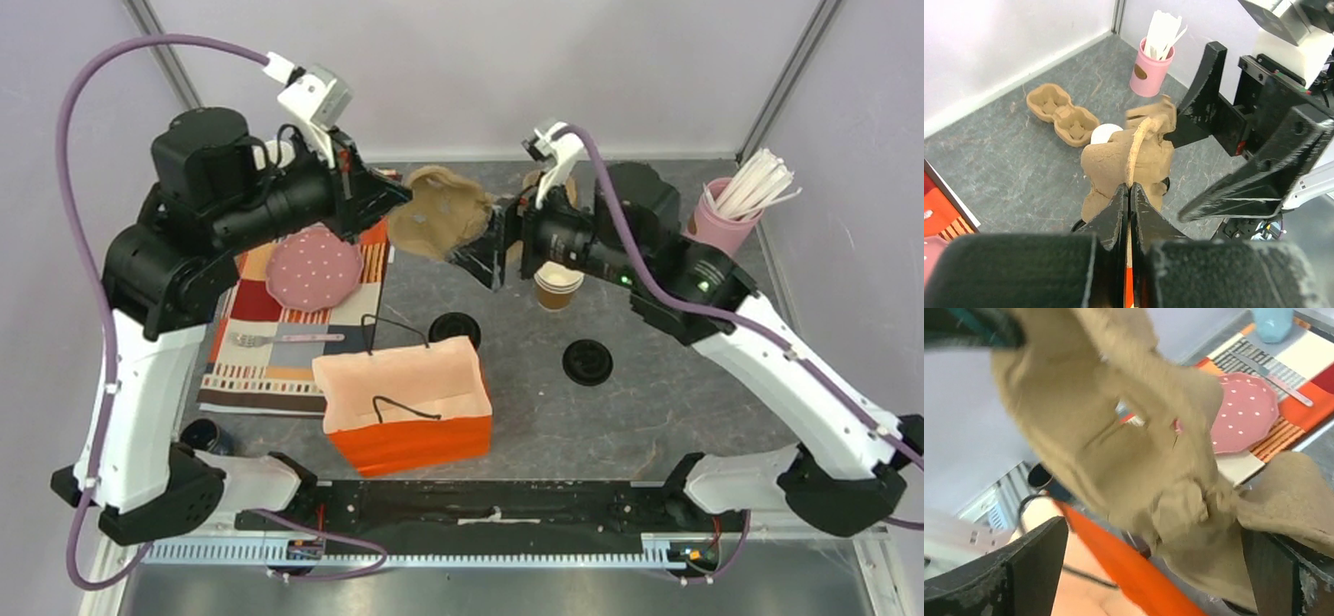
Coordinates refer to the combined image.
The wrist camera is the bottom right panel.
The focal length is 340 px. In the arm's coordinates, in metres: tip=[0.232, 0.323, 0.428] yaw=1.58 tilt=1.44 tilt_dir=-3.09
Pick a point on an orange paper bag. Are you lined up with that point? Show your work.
Orange paper bag: pixel (1143, 615)
Spot straight below the gripper: (1154, 524)
Gap right in the picture ≈ -0.059 m
Gap up in the picture ≈ -0.009 m
Picture right, in the arm's axes = (cos(yaw), sin(yaw)) = (cos(1.58), sin(1.58)) = (-0.009, 1.000)
Picture up, in the arm's axes = (-sin(yaw), cos(yaw)) = (-1.000, -0.009)
Move = gap right · picture right + gap up · picture up = -0.059 · (-0.009, 1.000) + (-0.009) · (-1.000, -0.009) = (0.010, -0.059) m
New position = tip + move = (0.232, 0.323) + (0.010, -0.059) = (0.242, 0.264) m
Distance to move = √(0.010² + (-0.059)²) = 0.060 m
Lined up (within 0.02 m)? 0.060 ≥ 0.02, so no
